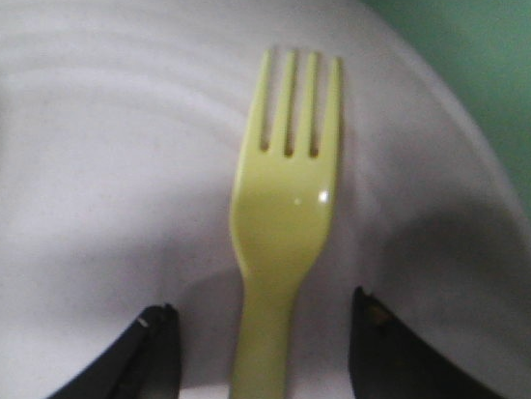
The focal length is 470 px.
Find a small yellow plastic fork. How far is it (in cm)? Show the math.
Pixel: (285, 183)
Endpoints: (235, 247), (316, 257)
Apparent size = √((316 − 235)² + (257 − 247)²) = 82 px
Real size ≈ 2.1 cm
Depth = focal length × real size / apparent size = 470 × 2.1 / 82 = 12.0 cm
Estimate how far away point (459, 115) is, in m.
0.121
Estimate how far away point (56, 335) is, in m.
0.137
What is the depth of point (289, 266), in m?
0.120
